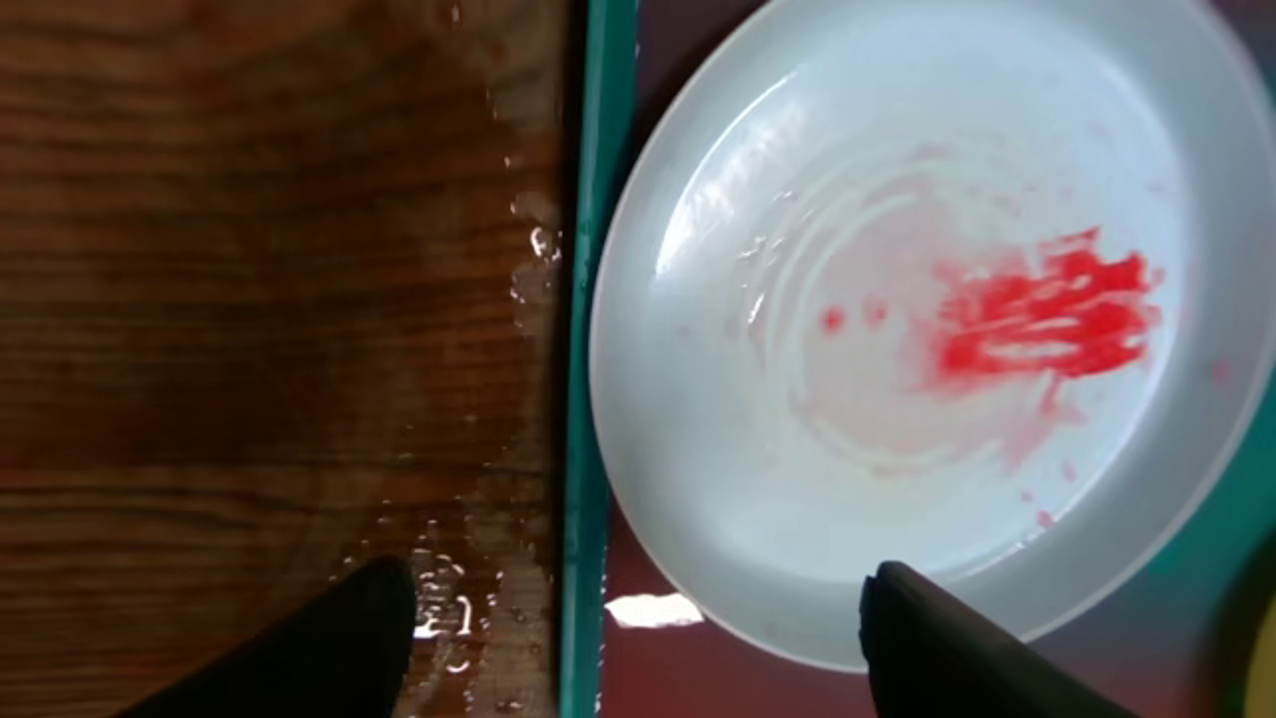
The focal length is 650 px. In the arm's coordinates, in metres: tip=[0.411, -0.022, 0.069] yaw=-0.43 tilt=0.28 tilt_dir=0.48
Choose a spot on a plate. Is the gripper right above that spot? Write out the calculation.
Plate: at (938, 296)
Spot straight below the gripper: (591, 440)
Gap right in the picture ≈ 0.094 m
Gap up in the picture ≈ 0.032 m
Picture right, in the arm's axes = (cos(yaw), sin(yaw)) = (cos(-0.43), sin(-0.43)) = (0.909, -0.417)
Picture up, in the arm's axes = (-sin(yaw), cos(yaw)) = (0.417, 0.909)
Move = gap right × picture right + gap up × picture up = 0.094 × (0.909, -0.417) + 0.032 × (0.417, 0.909) = (0.099, -0.010) m
Target = tip + move = (0.411, -0.022) + (0.099, -0.010) = (0.510, -0.032) m
Length of the move = √(0.099² + (-0.010)²) = 0.100 m
Lined up (within 0.02 m)? 0.100 ≥ 0.02, so no
